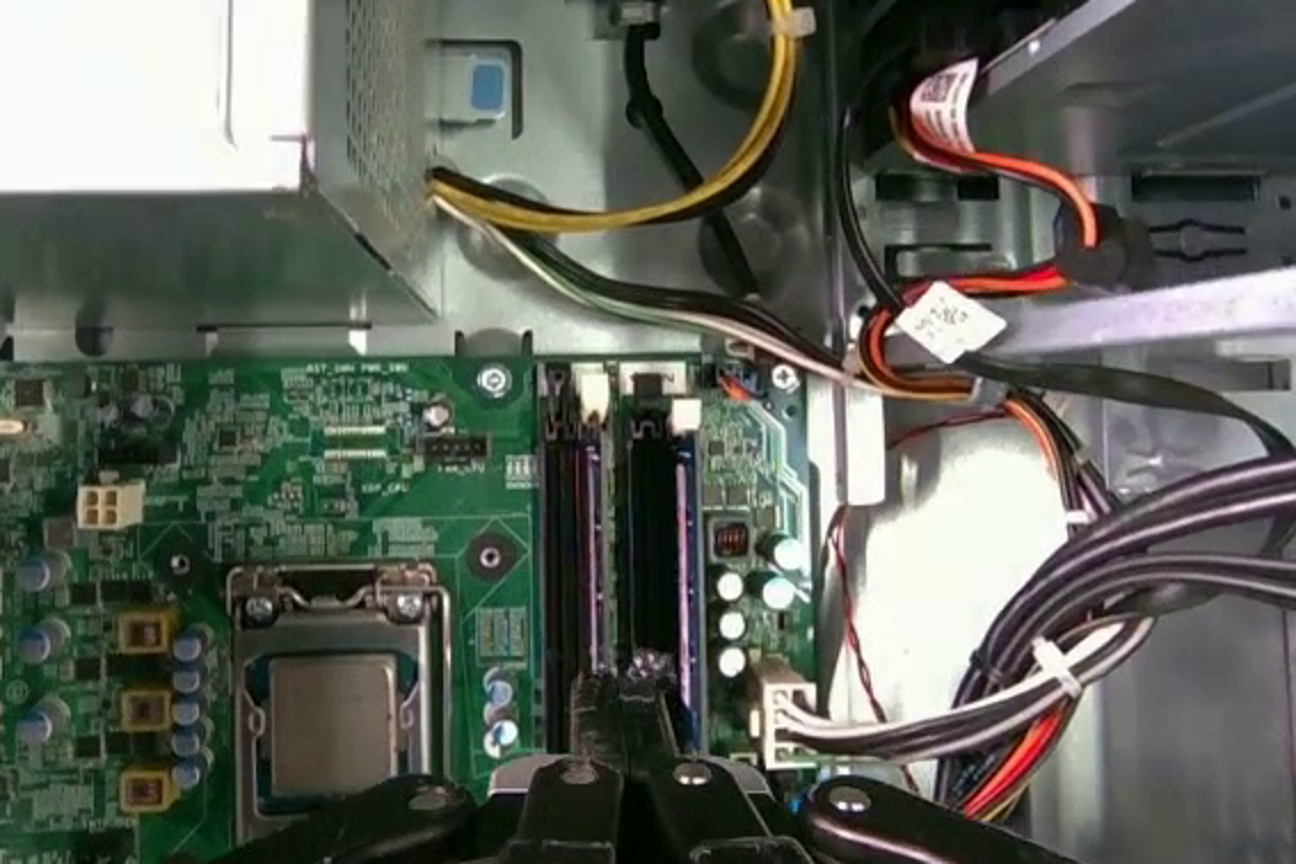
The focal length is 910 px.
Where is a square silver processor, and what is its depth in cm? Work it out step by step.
Position in the image: (332, 705)
Edges: (271, 728), (396, 725)
Span in pixels = sqrt((396 - 271)^2 + (728 - 725)^2) = 125 px
Real span ≈ 3.0 cm
Depth = focal length * real span / span in pixels = 910 * 3.0 / 125 = 21.8 cm
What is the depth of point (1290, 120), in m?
0.193
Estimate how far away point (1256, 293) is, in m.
0.105
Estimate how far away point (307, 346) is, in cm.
22.8
